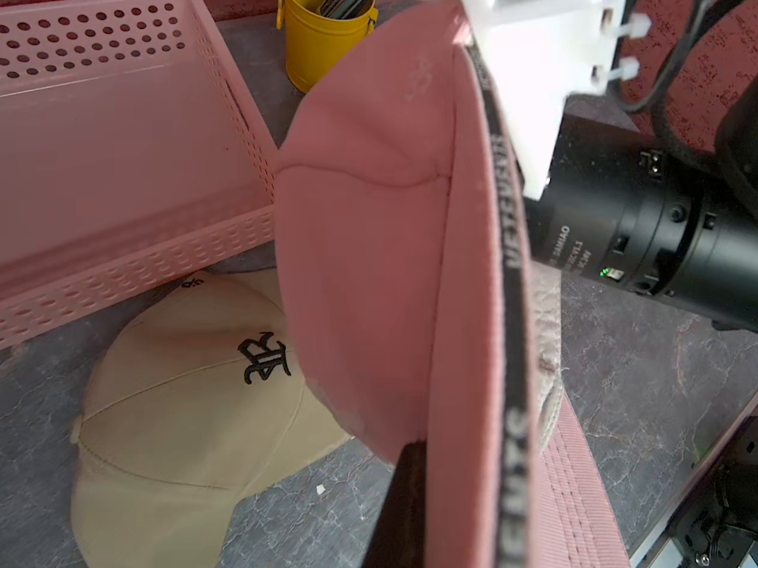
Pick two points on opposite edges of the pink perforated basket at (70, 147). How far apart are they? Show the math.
Real size: about 26.4 cm
Edges: (39, 4), (73, 318)
Size in pixels = sqrt((73 - 39)^2 + (318 - 4)^2) = 316 px
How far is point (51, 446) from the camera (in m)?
0.31
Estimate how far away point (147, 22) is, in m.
0.42
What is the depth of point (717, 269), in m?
0.14
